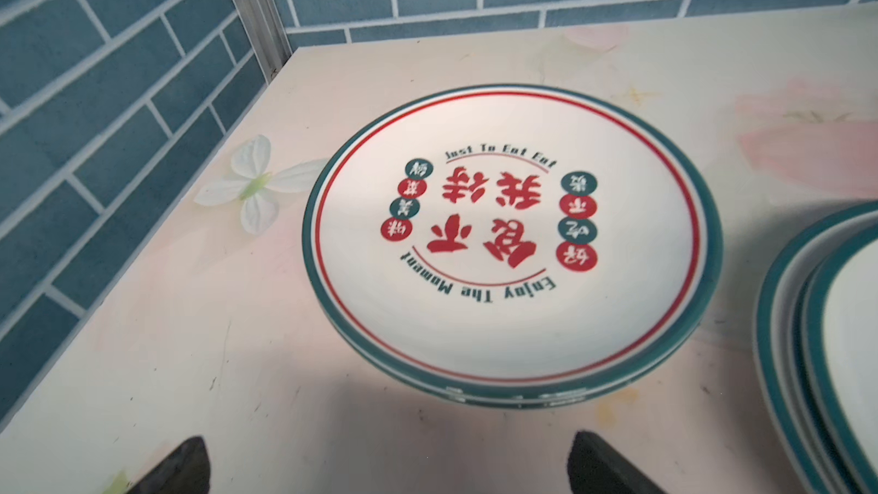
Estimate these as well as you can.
Query: For a two-finger grasp, how wide is the plate @ x=513, y=241? [inches] A rough figure will do. Spell it out.
Result: Seven inches
